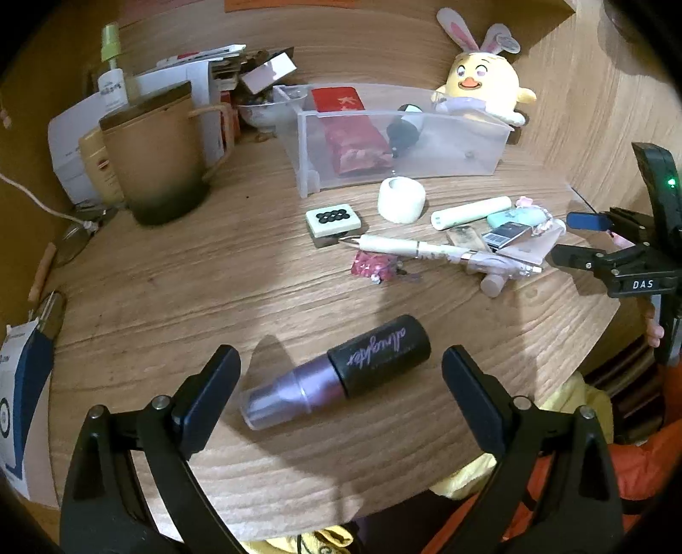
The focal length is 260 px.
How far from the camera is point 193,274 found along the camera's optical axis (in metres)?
0.16

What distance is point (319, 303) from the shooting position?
154 millimetres

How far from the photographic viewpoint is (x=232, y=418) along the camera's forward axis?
0.350 feet

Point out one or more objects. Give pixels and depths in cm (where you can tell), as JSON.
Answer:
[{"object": "clear plastic bin", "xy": [405, 141]}, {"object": "purple spray bottle", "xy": [337, 377], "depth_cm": 10.1}]

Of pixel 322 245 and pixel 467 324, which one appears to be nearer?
pixel 467 324

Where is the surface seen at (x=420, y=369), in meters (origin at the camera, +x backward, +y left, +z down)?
(-0.128, -0.042, 0.050)

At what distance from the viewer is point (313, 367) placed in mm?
106

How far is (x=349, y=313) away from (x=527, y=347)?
0.12 metres

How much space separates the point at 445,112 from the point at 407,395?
15.74 inches

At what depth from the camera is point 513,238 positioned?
0.552ft

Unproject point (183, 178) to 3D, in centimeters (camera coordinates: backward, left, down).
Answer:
(-18.3, 13.4, -8.2)

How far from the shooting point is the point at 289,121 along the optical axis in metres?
0.21

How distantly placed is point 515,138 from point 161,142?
23.17 inches

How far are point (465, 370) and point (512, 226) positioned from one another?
0.16m

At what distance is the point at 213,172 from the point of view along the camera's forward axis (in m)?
0.21

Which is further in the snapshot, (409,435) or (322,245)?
(322,245)

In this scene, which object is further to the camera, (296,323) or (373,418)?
(296,323)

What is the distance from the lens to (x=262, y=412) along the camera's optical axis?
9.6 cm
